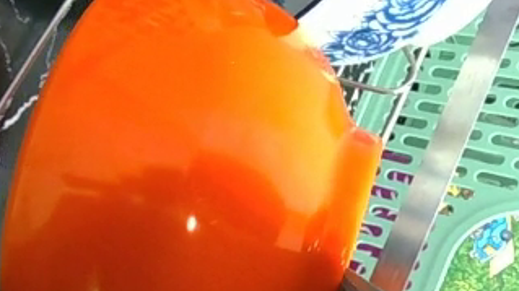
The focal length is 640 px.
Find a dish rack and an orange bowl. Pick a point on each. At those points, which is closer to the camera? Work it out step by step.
Dish rack: at (414, 208), depth ≈ 24.9 cm
Orange bowl: at (197, 168), depth ≈ 11.1 cm
Compare the depths: 11.1 < 24.9
Answer: orange bowl
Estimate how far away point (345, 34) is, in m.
0.20
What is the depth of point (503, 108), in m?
0.37
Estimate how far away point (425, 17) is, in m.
0.19
